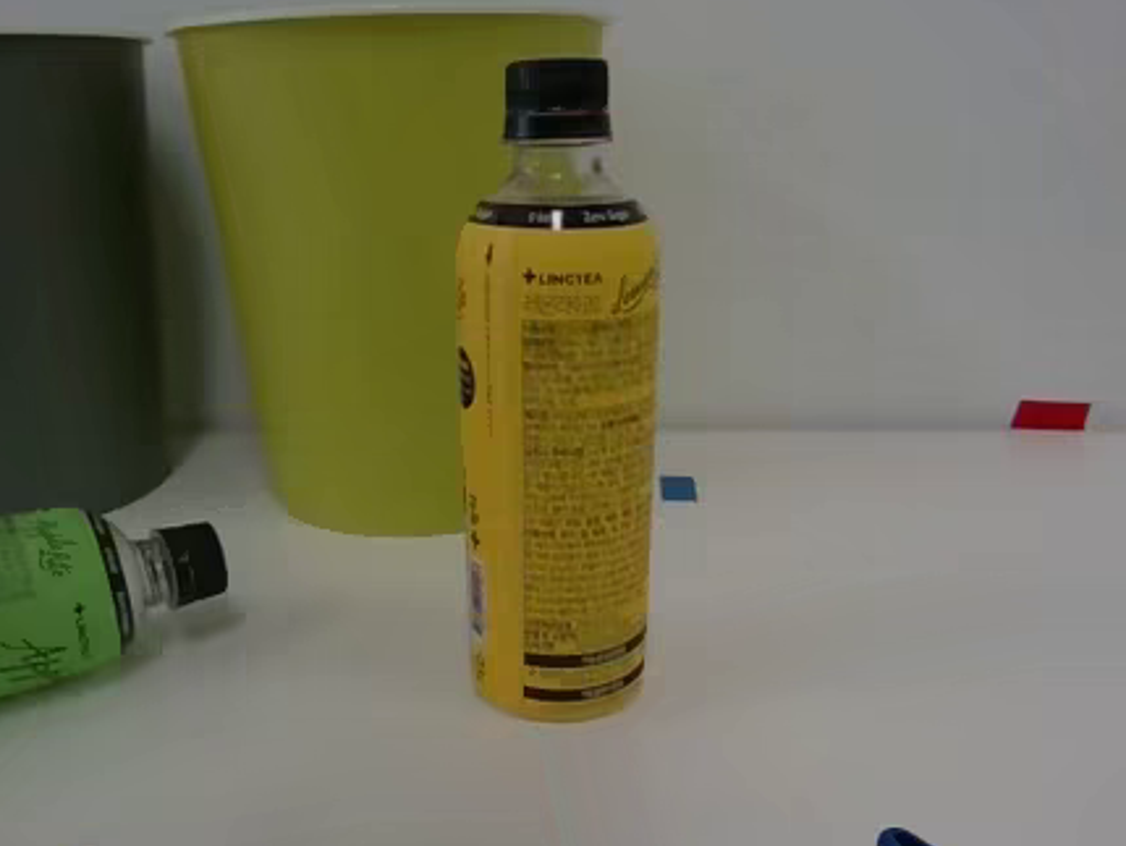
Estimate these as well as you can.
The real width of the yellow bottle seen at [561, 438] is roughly 6 cm.
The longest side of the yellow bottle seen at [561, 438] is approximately 21 cm.
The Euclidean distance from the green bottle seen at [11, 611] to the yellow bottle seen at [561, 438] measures 20 cm.
